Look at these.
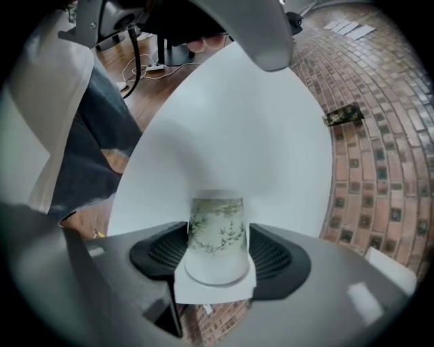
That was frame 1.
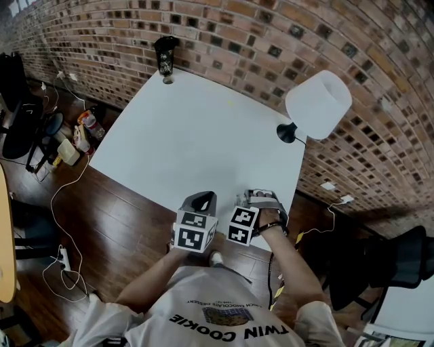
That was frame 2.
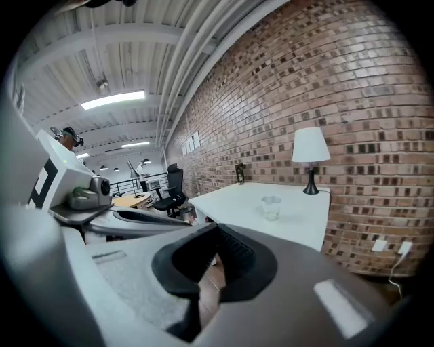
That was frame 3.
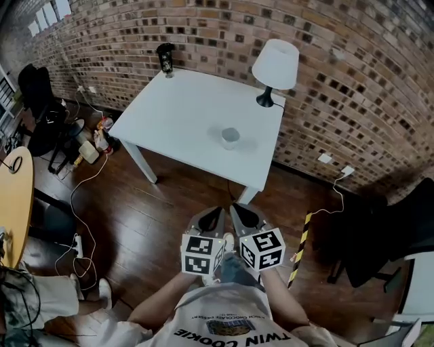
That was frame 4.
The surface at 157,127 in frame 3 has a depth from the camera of 312.1 cm.
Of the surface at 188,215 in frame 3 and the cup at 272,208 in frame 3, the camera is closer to the cup at 272,208 in frame 3.
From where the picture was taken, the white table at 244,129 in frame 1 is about 16.2 cm away.
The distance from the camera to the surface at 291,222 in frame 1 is 19.8 cm.
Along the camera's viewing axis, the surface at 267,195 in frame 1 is 17.2 cm out.
